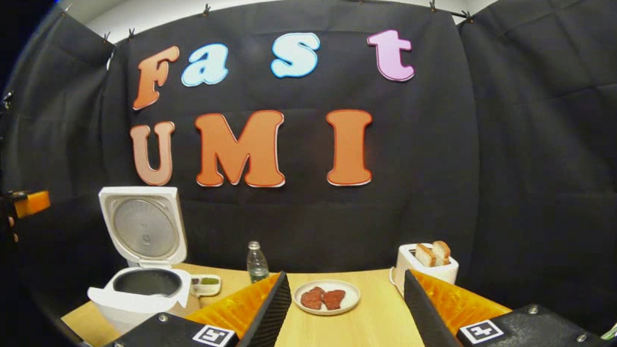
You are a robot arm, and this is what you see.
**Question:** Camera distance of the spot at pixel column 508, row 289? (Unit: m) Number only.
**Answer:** 0.55

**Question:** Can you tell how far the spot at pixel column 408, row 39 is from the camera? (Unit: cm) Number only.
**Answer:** 82

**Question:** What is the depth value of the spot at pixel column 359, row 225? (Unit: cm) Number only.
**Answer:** 86

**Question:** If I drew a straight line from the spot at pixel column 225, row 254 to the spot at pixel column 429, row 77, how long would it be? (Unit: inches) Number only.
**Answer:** 47

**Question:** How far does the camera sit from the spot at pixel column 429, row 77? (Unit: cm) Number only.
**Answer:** 82

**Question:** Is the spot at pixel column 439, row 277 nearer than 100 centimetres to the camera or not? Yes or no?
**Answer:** yes

